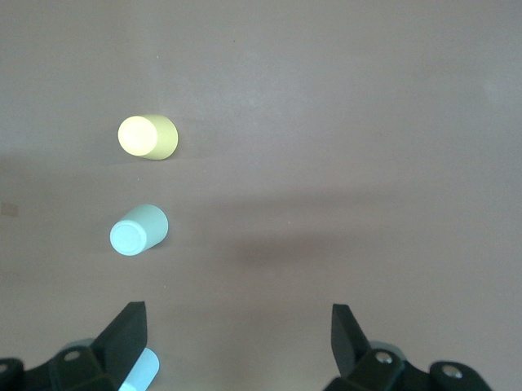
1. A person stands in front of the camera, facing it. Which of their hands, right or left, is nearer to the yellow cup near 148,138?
right
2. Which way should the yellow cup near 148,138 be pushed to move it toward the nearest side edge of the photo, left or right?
left
